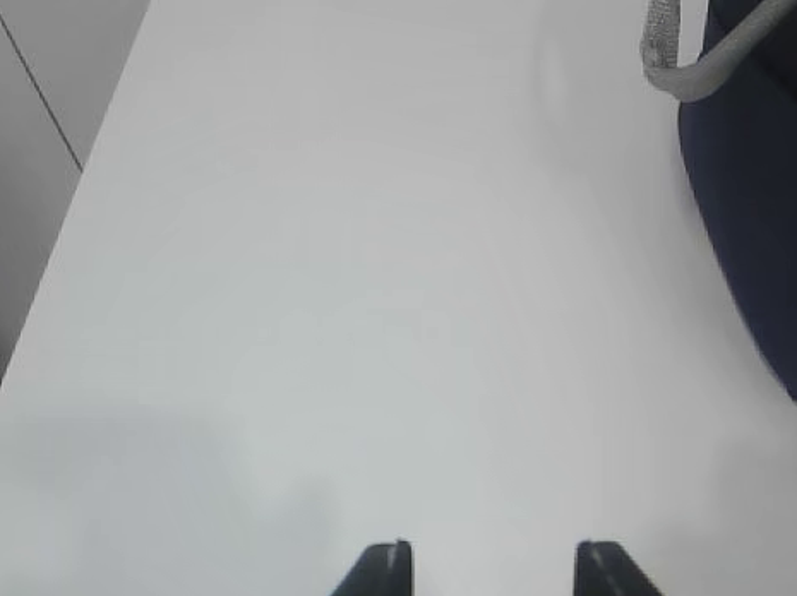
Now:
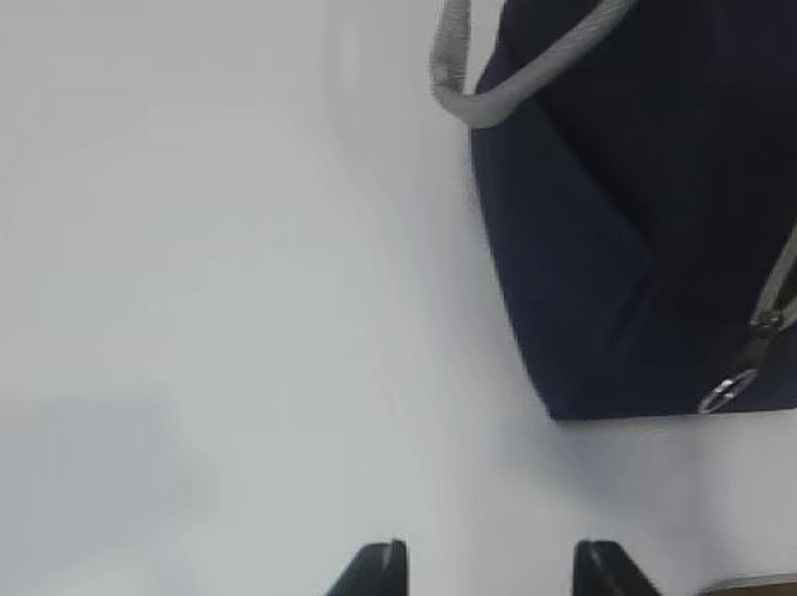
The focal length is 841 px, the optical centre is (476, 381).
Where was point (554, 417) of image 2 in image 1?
[795, 400]
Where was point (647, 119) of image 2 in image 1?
out of view
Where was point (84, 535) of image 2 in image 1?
[333, 520]
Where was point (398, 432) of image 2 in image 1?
[626, 422]
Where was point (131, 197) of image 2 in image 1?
[366, 229]
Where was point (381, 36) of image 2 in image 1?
[587, 69]
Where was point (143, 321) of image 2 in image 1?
[379, 332]
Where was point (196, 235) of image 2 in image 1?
[424, 256]
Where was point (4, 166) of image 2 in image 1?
[261, 214]
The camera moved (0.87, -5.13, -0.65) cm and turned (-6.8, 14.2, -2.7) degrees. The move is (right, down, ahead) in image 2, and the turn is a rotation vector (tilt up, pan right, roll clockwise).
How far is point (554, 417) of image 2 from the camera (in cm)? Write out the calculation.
In image 1: (795, 400)
Lens distortion: small
With the camera's turn undone = (795, 400) rotated by (6.8, -14.2, 2.7) degrees = (575, 311)
Shift in y = 311 - 417 = -106 px
Pixels from centre = 311 - 381 = -70 px
Depth = (focal length · move down - pixels from centre · move ahead) / shift = (841 · (-5.13) - (-70) · (-0.65)) / (-106) = (-4314.33 - 45.5) / (-106) = -4359.83 / (-106) = 41.1 cm
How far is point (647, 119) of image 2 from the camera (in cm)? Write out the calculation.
In image 1: out of view, so can't triangulate
Estimated depth ≈ 30.2 cm
